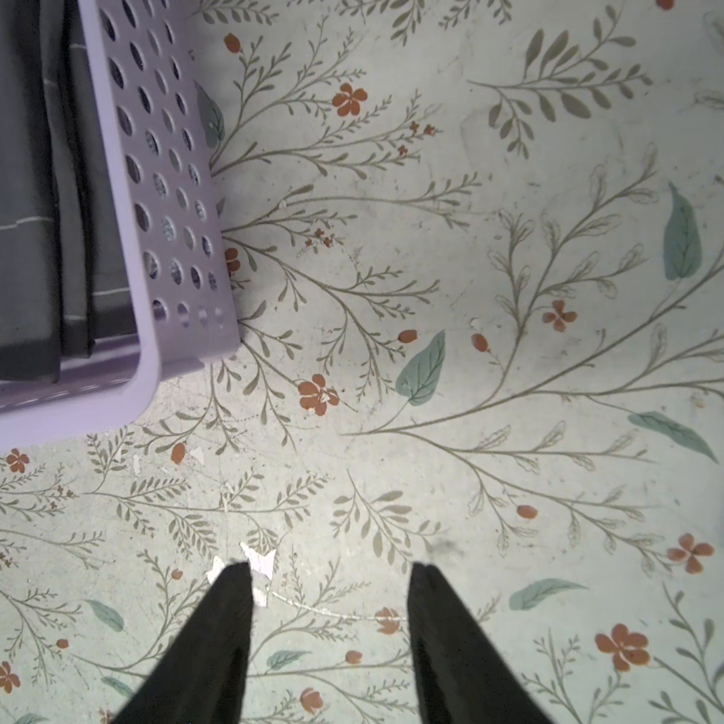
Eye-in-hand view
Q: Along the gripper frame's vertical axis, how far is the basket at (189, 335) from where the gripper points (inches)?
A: 1.2 inches up
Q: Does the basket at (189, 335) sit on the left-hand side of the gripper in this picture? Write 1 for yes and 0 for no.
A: 1
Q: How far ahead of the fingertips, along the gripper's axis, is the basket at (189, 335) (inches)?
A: Approximately 2.5 inches
